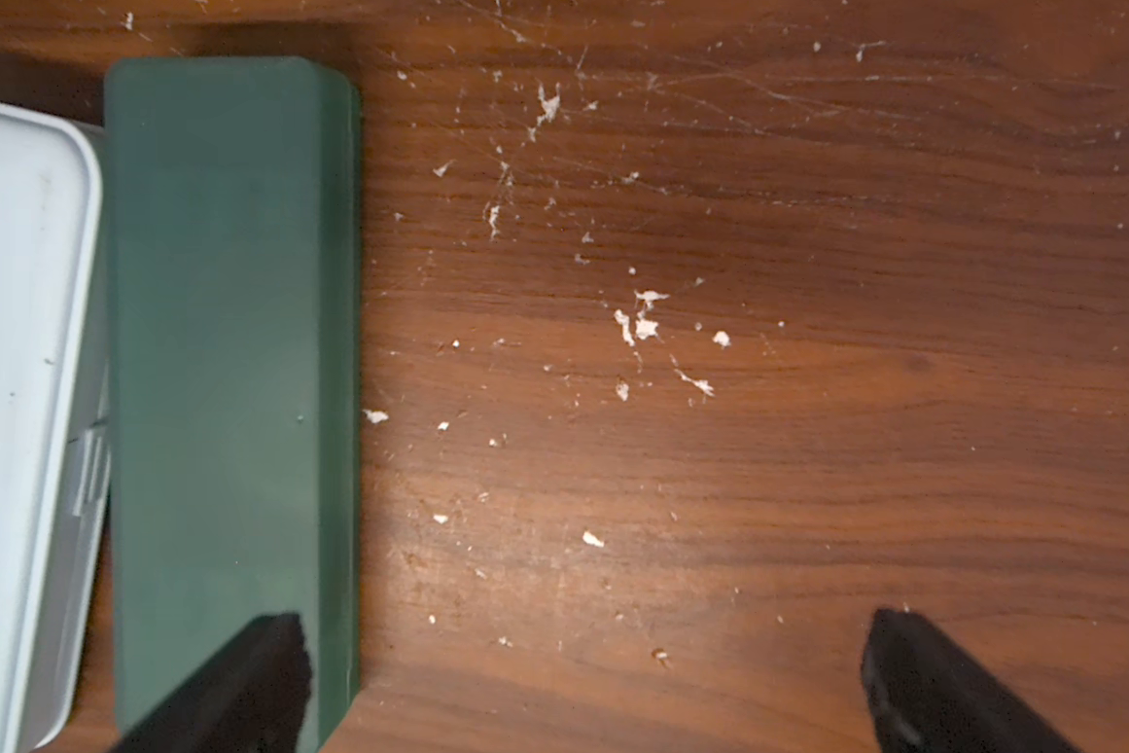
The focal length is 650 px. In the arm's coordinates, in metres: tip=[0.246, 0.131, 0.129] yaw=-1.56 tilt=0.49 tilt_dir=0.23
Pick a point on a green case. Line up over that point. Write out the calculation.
Green case: at (221, 354)
Where the gripper would land: (598, 458)
Error right in the picture: about -0.112 m
Error up in the picture: about 0.032 m
Picture right, in the arm's axes = (cos(yaw), sin(yaw)) = (cos(-1.56), sin(-1.56)) = (0.011, -1.000)
Picture up, in the arm's axes = (-sin(yaw), cos(yaw)) = (1.000, 0.011)
Move = error right * picture right + error up * picture up = -0.112 * (0.011, -1.000) + 0.032 * (1.000, 0.011) = (0.031, 0.112) m
New position = tip + move = (0.246, 0.131) + (0.031, 0.112) = (0.277, 0.243) m
Length of the move = sqrt(0.031^2 + 0.112^2) = 0.116 m
Lined up before the move (within 0.02 m)? 0.116 >= 0.02, so no
